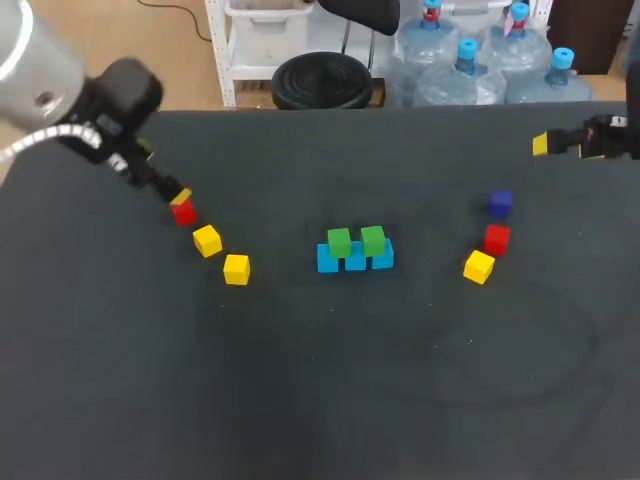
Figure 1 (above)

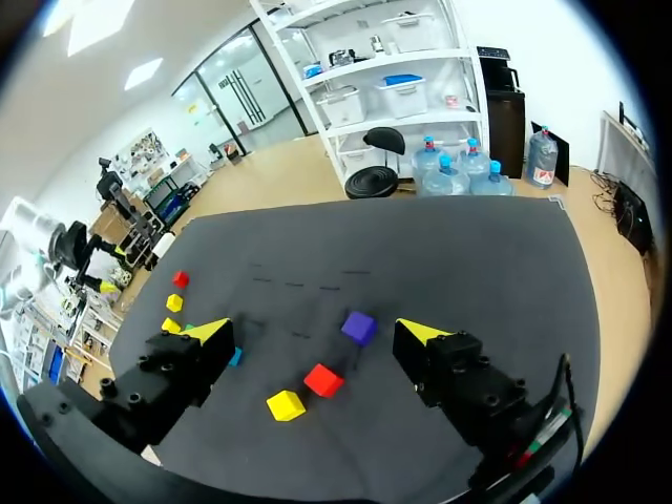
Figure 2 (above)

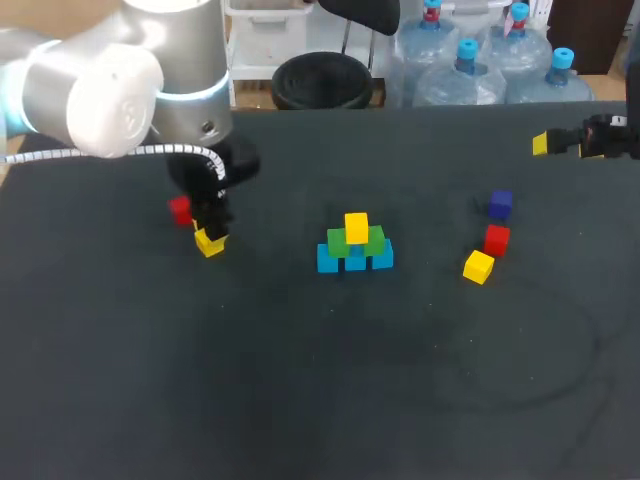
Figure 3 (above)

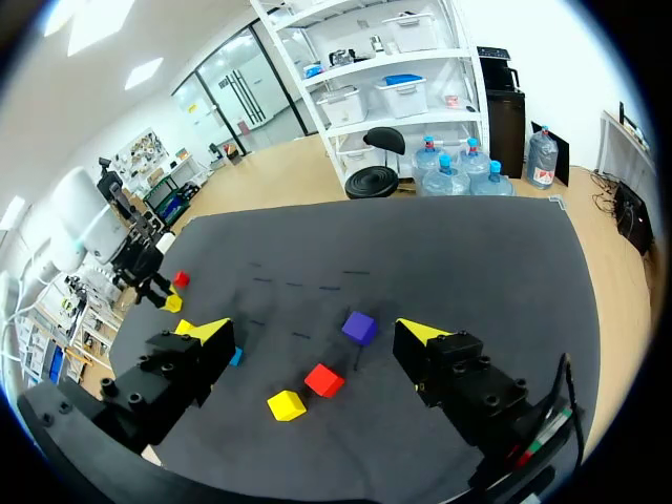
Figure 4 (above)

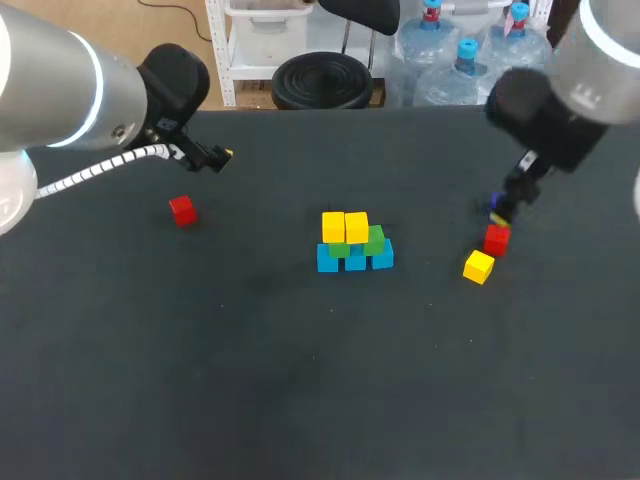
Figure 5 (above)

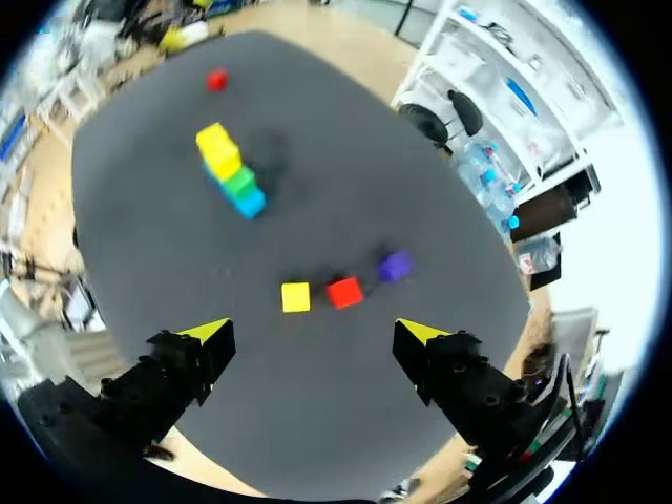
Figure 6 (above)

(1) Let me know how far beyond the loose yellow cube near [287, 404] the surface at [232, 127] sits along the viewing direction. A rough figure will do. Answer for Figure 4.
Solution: 355 cm more distance.
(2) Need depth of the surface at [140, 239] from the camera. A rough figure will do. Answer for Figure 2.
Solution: Estimated at 265 cm.
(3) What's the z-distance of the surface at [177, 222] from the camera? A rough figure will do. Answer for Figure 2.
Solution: I'd say 332 cm.
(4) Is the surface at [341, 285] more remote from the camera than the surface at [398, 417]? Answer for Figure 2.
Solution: Yes
